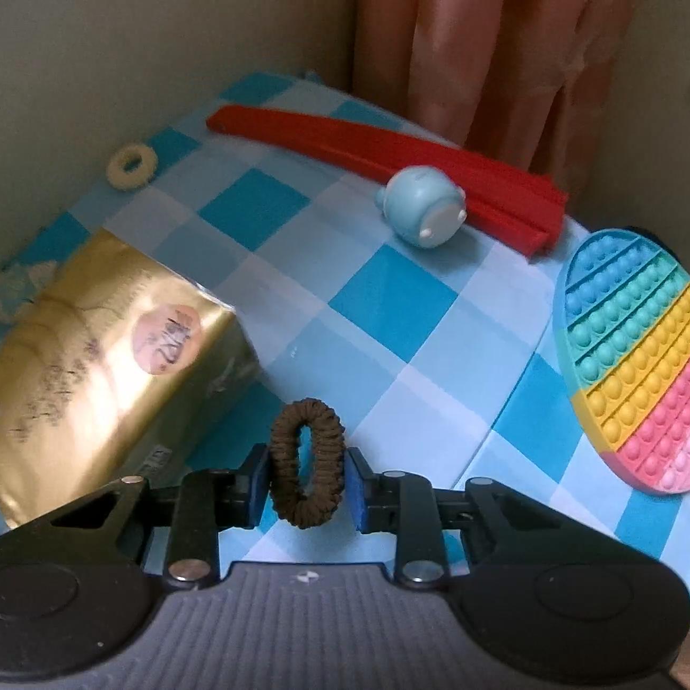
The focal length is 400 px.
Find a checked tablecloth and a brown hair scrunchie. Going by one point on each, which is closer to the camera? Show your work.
Checked tablecloth: pixel (396, 303), depth ≈ 21.0 cm
Brown hair scrunchie: pixel (283, 467), depth ≈ 14.3 cm
Depths: 14.3 < 21.0
Closer: brown hair scrunchie
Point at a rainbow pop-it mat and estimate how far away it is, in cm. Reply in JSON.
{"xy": [645, 361], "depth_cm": 18.3}
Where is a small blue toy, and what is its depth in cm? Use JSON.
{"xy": [422, 213], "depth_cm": 19.0}
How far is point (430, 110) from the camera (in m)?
0.303
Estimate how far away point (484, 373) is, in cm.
19.5
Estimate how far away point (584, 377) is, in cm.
18.3
